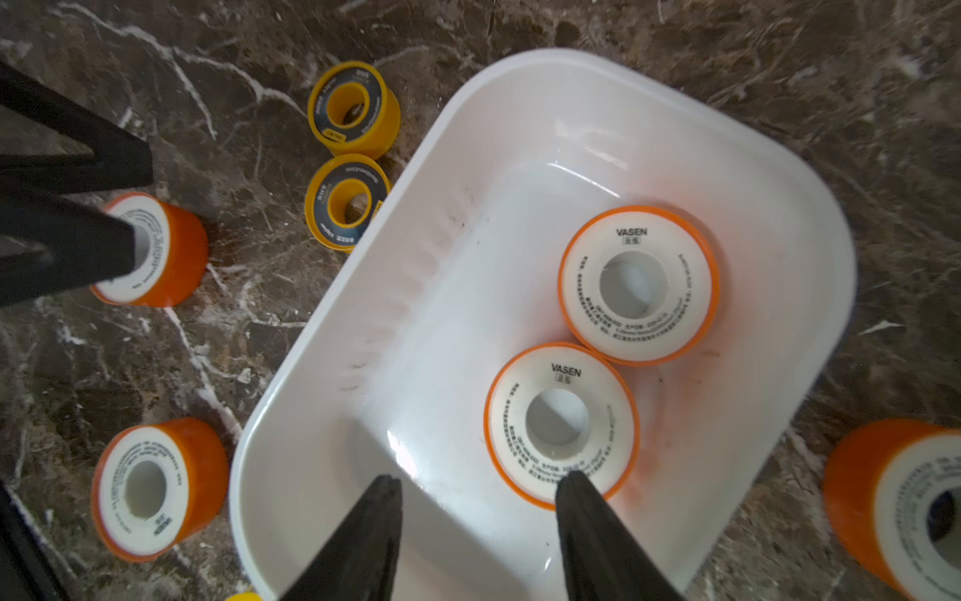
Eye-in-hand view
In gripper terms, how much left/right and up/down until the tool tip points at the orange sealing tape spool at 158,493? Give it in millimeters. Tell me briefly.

197 mm left and 103 mm down in the tool frame.

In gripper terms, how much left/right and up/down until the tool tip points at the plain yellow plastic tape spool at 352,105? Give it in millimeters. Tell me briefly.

87 mm left and 95 mm up in the tool frame.

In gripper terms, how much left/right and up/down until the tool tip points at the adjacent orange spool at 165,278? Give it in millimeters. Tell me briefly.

205 mm left and 1 mm up in the tool frame.

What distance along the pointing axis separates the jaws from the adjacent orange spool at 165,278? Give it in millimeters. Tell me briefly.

Roughly 136 mm ahead of the tips.

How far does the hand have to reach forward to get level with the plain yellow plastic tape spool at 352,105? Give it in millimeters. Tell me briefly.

193 mm more.

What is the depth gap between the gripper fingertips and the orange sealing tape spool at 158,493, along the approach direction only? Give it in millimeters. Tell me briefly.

Close to 69 mm.

